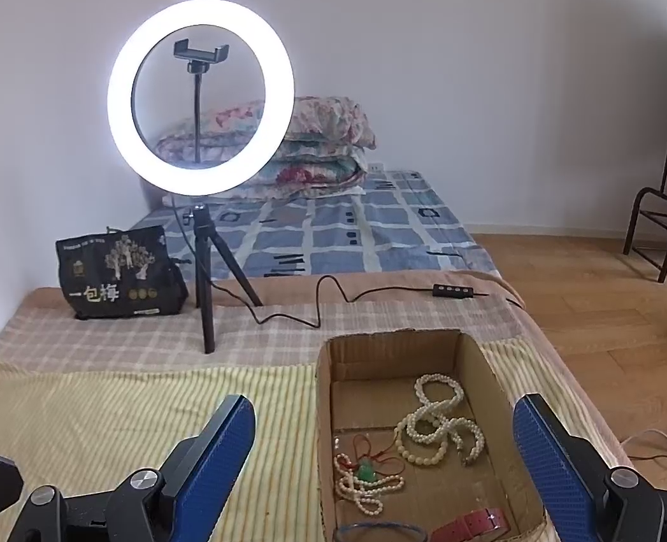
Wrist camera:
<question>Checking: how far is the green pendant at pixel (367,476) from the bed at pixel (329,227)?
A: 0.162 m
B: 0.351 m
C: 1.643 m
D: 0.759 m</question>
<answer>D</answer>
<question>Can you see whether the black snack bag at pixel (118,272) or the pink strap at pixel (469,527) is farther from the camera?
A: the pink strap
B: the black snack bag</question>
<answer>B</answer>
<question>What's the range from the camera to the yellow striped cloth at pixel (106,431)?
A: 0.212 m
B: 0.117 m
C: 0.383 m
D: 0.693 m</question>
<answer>C</answer>
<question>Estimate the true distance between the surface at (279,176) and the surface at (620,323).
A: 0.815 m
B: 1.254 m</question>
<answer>B</answer>
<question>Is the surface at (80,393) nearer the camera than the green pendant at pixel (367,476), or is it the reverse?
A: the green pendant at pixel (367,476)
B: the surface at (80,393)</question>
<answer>A</answer>
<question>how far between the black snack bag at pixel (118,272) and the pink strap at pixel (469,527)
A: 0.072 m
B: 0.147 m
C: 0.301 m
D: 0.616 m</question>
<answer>D</answer>
